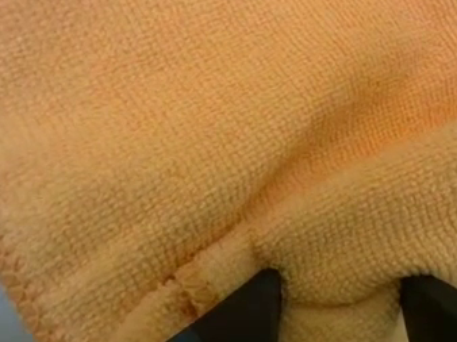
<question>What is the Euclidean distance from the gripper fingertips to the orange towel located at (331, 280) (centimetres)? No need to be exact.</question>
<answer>I estimate 1 centimeter.</answer>
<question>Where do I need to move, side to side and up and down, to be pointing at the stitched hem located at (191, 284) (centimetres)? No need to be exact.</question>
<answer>I'd say 3 centimeters to the left and 1 centimeter up.</answer>
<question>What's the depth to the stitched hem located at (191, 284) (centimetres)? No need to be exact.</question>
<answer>10 centimeters from the camera.</answer>
